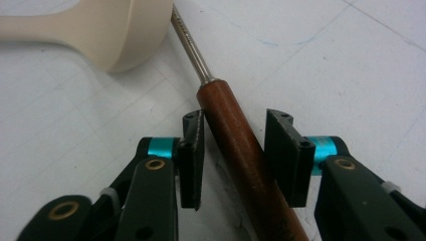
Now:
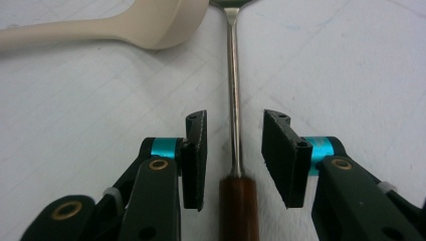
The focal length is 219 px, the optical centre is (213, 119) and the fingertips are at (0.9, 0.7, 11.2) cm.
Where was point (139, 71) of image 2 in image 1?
[89, 82]
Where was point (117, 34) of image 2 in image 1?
[62, 39]
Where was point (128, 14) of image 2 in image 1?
[73, 13]
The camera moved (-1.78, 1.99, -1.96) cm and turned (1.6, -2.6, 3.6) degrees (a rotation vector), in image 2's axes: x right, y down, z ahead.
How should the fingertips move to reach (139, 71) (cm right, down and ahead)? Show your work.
In image 1: (89, 82)
Lens distortion: small
Corrected for the turn = (89, 82) rotated by (-1.6, 2.6, -3.6) degrees = (100, 96)
Parallax in x = 100 - 139 = -39 px
Pixels from centre = 100 - 213 = -113 px
Depth = (focal length * move right - pixels from centre * move ahead) / parallax = (219 * (-1.78) - (-113) * (-1.96)) / (-39) = (-389.82 - 221.48) / (-39) = -611.3 / (-39) = 15.7 cm
Right of the camera = (x - centre x) * depth / focal length = (139 - 213) * 15.7 / 219 = -5.3 cm
Down from the camera = (y - centre y) * depth / focal length = (71 - 119) * 15.7 / 219 = -3.4 cm
From the fingertips = (right, down, depth) - fingertips = (-5.3, -3.4, 15.7) - (0.9, 0.7, 11.2) = (-6.2, -4.1, 4.5) cm
If I closed now, would that point be between the fingertips? no
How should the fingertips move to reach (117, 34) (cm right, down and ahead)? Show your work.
In image 1: (62, 39)
Lens distortion: small
Corrected for the turn = (62, 39) rotated by (-1.6, 2.6, -3.6) degrees = (73, 57)
Parallax in x = 73 - 117 = -44 px
Pixels from centre = 73 - 213 = -140 px
Depth = (focal length * move right - pixels from centre * move ahead) / parallax = (219 * (-1.78) - (-140) * (-1.96)) / (-44) = (-389.82 - 274.4) / (-44) = -664.22 / (-44) = 15.1 cm
Right of the camera = (x - centre x) * depth / focal length = (117 - 213) * 15.1 / 219 = -6.6 cm
Down from the camera = (y - centre y) * depth / focal length = (34 - 119) * 15.1 / 219 = -5.9 cm
From the fingertips = (right, down, depth) - fingertips = (-6.6, -5.9, 15.1) - (0.9, 0.7, 11.2) = (-7.5, -6.6, 3.9) cm
If I closed now, would that point be between the fingertips? no
